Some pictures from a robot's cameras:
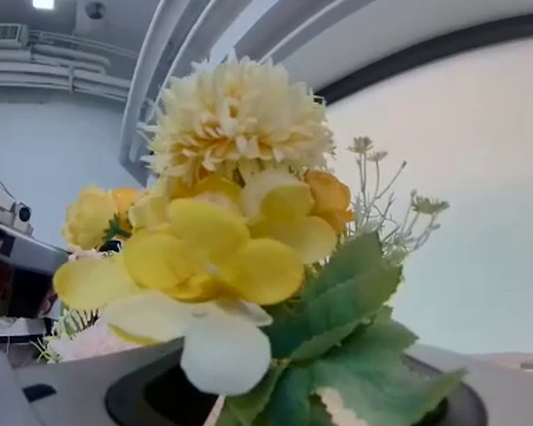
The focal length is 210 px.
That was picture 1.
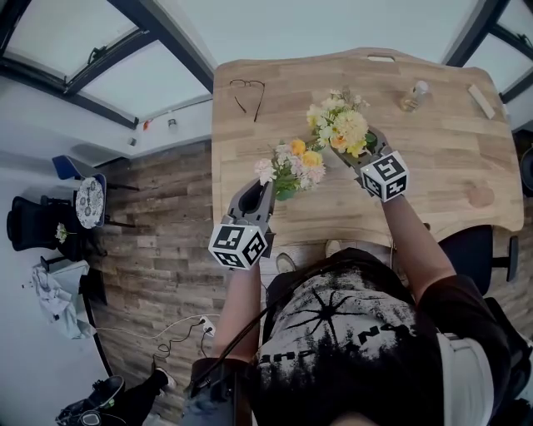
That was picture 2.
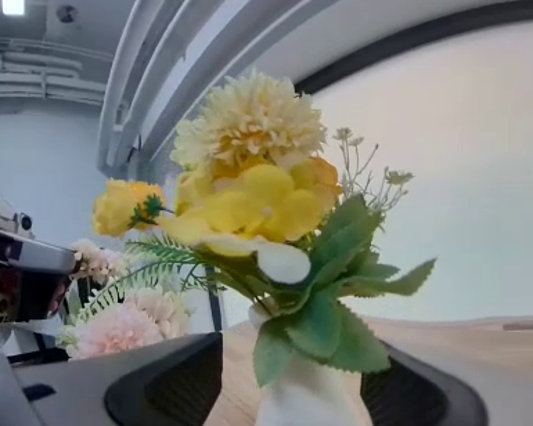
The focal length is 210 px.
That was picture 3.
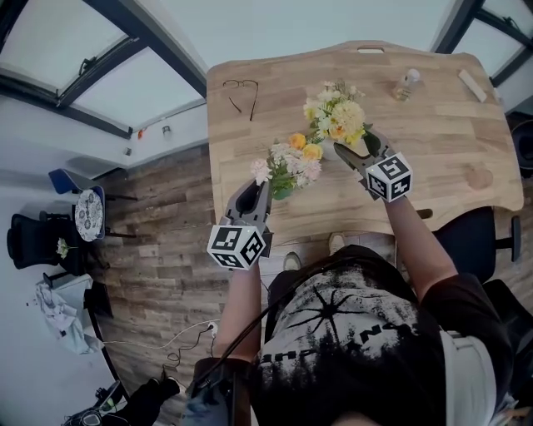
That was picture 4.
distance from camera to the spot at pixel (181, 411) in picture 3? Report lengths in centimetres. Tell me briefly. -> 5.3 cm, roughly.
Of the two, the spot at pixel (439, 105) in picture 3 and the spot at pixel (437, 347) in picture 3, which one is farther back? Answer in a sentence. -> The spot at pixel (439, 105) in picture 3 is further.
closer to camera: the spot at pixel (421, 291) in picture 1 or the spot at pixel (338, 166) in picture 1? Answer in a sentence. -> The spot at pixel (421, 291) in picture 1 is nearer the lens.
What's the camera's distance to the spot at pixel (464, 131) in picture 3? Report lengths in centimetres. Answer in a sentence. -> It's about 56.2 cm away.
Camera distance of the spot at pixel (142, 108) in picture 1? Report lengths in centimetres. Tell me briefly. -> Somewhere near 144.9 cm.
